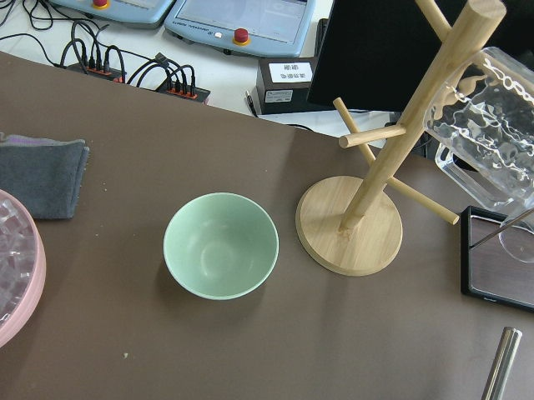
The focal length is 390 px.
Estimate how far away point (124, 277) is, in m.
0.480
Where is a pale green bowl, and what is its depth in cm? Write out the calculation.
Pixel: (221, 237)
Opposite edges: (163, 246), (278, 246)
Size in the image = 278 - 163 = 115 px
Actual size ≈ 13.3 cm
Distance from the camera = focal length * actual size / size in the image = 390 * 13.3 / 115 = 45.1 cm
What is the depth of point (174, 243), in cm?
46.1
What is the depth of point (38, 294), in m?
0.403
